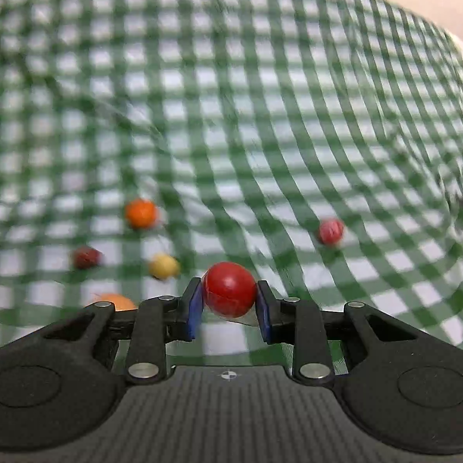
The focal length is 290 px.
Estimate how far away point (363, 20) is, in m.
0.520
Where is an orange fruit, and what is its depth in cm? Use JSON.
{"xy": [140, 212], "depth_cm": 32.4}
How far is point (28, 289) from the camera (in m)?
0.232
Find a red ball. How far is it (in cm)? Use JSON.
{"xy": [229, 284], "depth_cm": 12.6}
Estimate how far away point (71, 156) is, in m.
0.414
